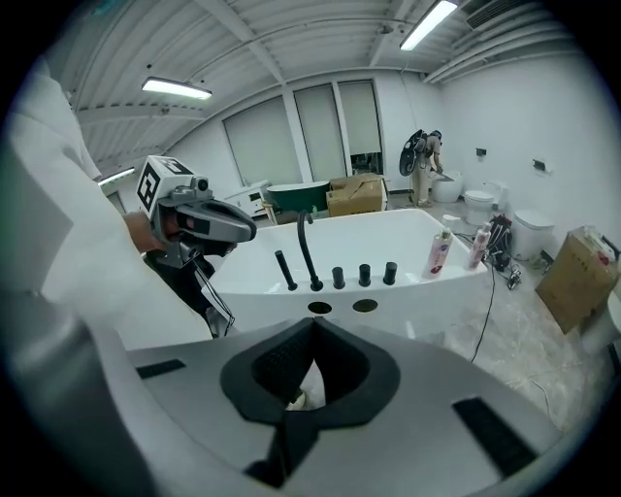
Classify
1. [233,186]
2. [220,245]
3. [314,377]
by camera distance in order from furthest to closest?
1. [233,186]
2. [314,377]
3. [220,245]

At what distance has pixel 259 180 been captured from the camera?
11.102 feet

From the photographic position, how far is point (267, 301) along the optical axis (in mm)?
652

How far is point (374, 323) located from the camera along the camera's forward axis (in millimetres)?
660

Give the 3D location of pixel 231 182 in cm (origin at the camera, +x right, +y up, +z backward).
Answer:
(-209.9, 169.2, -330.8)

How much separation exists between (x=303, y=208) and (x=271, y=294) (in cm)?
234.9

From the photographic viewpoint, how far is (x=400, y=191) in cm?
306.9

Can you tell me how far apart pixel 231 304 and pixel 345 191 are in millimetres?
2068

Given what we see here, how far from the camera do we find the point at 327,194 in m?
2.251

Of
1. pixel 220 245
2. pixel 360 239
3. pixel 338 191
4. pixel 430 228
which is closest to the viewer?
pixel 220 245

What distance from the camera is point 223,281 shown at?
0.769 metres

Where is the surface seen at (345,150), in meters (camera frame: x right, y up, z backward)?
(0.714, 2.106, -2.814)

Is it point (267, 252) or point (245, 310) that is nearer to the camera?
point (245, 310)

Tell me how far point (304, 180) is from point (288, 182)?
0.407 meters

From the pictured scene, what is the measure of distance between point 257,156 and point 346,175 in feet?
7.142

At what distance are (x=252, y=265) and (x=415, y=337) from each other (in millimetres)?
1263

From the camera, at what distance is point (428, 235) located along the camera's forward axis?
0.856 metres

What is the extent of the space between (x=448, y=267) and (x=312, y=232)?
0.928 metres

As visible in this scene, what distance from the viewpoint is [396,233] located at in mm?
1073

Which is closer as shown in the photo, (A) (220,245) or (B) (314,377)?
(A) (220,245)

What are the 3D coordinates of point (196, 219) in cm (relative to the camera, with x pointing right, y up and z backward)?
(-14.6, 3.5, -15.4)

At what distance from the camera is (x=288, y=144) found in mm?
2881
